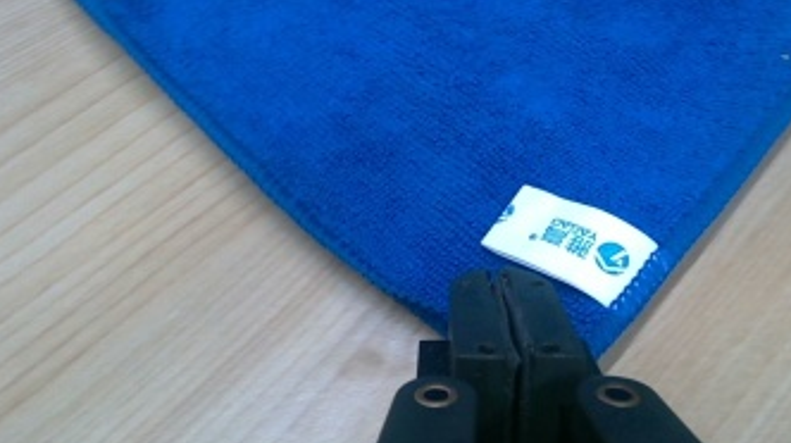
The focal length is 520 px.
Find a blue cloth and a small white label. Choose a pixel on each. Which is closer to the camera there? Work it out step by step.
Blue cloth: at (391, 108), depth ≈ 14.1 cm
Small white label: at (561, 236), depth ≈ 11.6 cm
Depths: 11.6 < 14.1
Answer: small white label
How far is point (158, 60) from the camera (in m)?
0.157
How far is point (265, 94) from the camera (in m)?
0.146
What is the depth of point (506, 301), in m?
0.095
